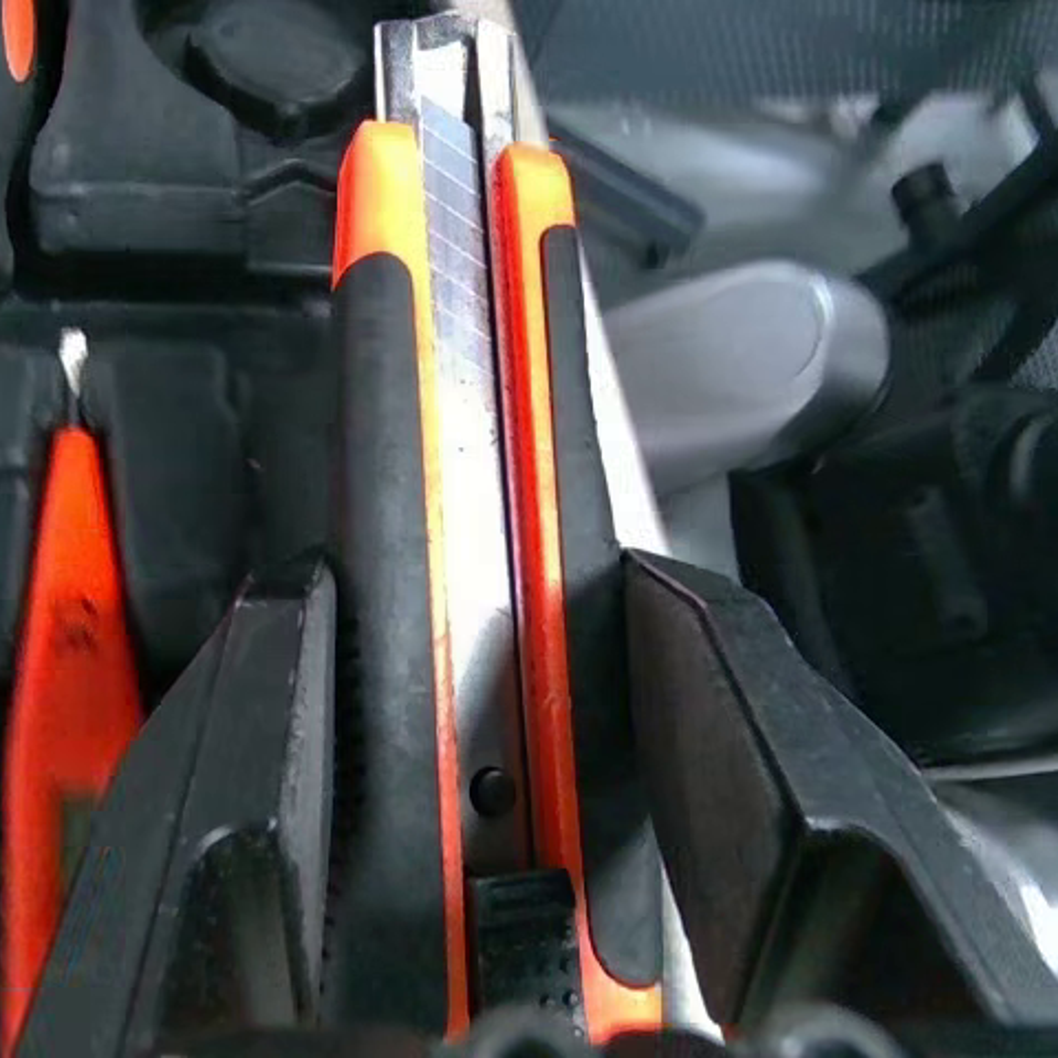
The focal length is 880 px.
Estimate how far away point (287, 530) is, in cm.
14.7
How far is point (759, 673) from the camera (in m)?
0.069
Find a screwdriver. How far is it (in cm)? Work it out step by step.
Position in the image: (78, 715)
Edge pixels: (17, 689), (139, 706)
Apparent span = √((139 − 17)² + (706 − 689)²) = 123 px
Real span ≈ 1.6 cm
Distance = focal length × real span ÷ apparent span = 880 × 1.6 ÷ 123 = 11.4 cm
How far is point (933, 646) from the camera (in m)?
0.313
